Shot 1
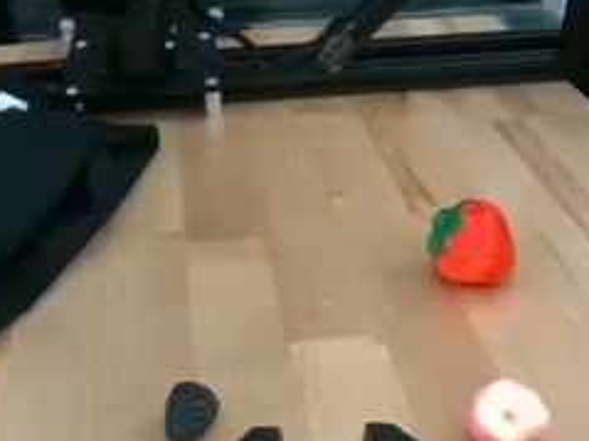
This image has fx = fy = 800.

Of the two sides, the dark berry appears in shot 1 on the left.
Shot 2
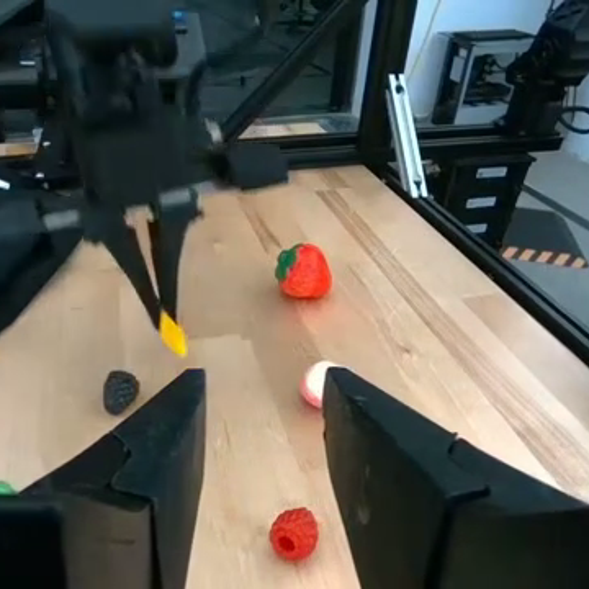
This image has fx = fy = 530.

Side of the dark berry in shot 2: left.
